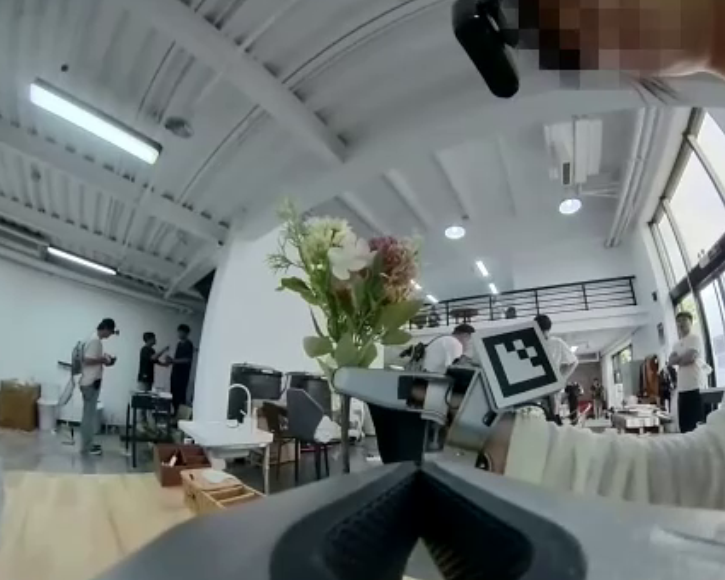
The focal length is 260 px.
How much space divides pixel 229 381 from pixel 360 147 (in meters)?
2.529

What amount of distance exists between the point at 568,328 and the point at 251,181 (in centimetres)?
668.5

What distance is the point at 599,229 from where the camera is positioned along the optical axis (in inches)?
196.38

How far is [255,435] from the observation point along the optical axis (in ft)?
5.228

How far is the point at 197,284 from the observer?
4.241 m

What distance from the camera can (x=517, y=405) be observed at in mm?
158

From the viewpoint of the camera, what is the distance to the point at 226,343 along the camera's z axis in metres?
2.640

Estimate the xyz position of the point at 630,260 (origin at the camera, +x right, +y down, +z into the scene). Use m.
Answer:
(6.542, -1.069, 4.405)

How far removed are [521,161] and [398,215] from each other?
12.110 feet

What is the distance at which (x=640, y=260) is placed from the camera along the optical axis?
389.6 centimetres

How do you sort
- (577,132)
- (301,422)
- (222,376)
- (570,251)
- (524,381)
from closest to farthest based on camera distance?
(524,381) < (301,422) < (222,376) < (577,132) < (570,251)

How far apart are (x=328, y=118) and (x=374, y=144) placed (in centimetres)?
39.6

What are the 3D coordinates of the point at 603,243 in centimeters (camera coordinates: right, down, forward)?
(605.1, -149.4, 494.1)

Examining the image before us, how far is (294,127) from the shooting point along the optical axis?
1.629 m

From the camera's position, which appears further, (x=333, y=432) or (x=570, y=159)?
(x=570, y=159)

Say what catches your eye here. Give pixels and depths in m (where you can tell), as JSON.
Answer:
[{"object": "flowers", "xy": [345, 282]}, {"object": "wooden box", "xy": [207, 487], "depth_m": 0.543}]

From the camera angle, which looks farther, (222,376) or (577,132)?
(577,132)

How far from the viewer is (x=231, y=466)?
7.135 feet
